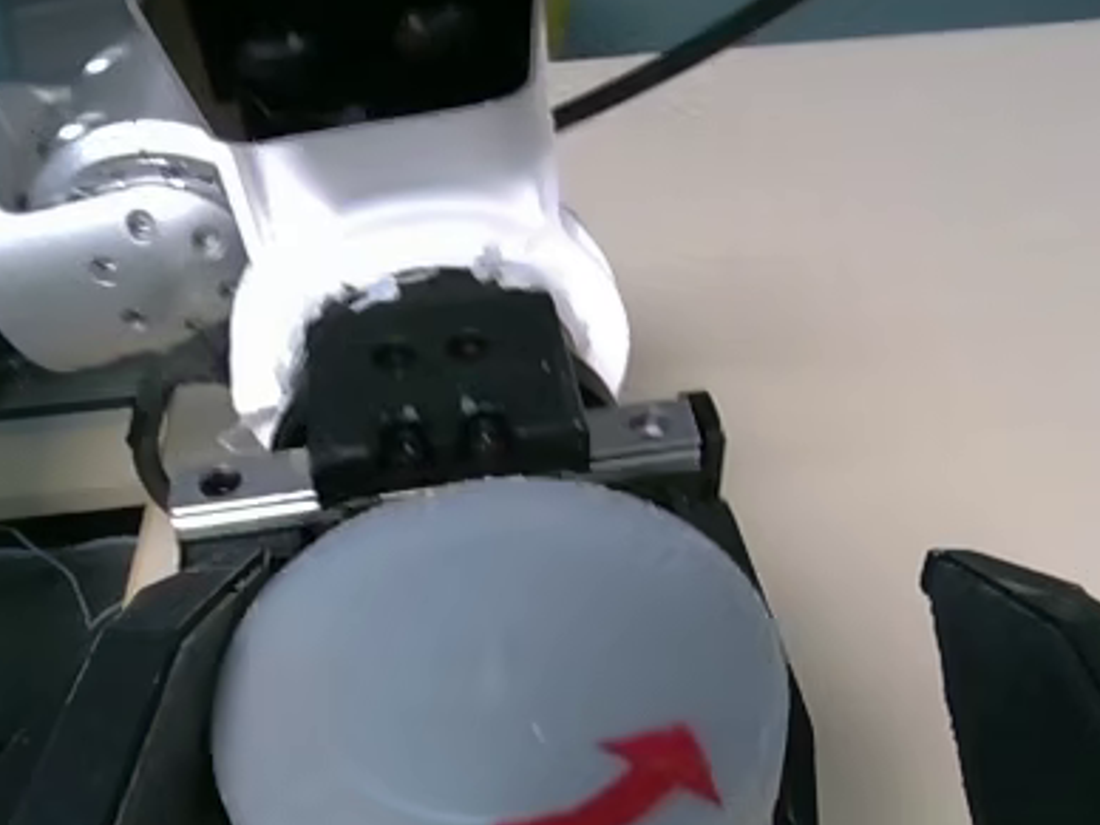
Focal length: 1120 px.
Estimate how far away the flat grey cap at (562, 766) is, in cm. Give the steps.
Actual size ≈ 5.1 cm
Opposite edges: (217, 721), (779, 795)
Size in the image = √((779 - 217)² + (795 - 721)²) = 567 px
Depth = focal length · actual size / size in the image = 1120 · 5.1 / 567 = 10.1 cm
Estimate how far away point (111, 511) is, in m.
1.13
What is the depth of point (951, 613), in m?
0.12
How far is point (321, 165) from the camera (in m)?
0.17
